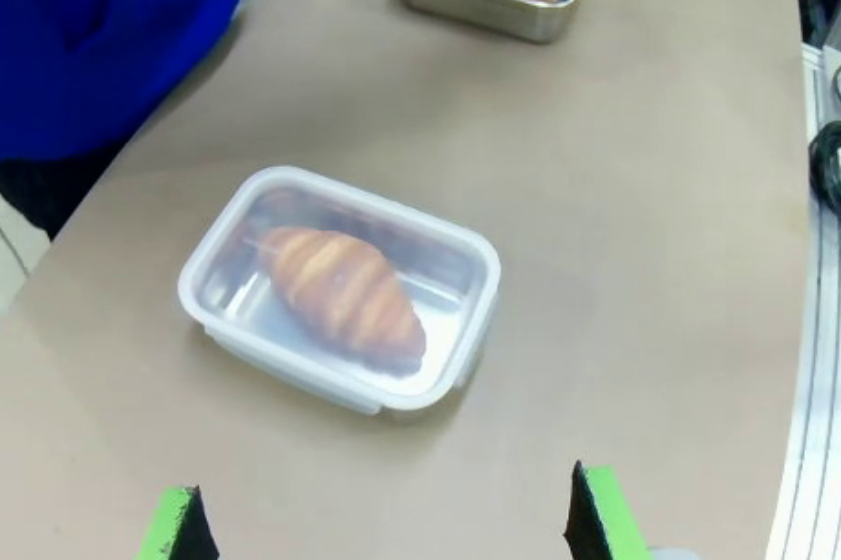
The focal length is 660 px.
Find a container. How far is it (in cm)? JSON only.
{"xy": [445, 266], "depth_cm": 46.0}
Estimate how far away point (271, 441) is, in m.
0.43
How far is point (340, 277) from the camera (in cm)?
43.5
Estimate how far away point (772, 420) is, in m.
0.42
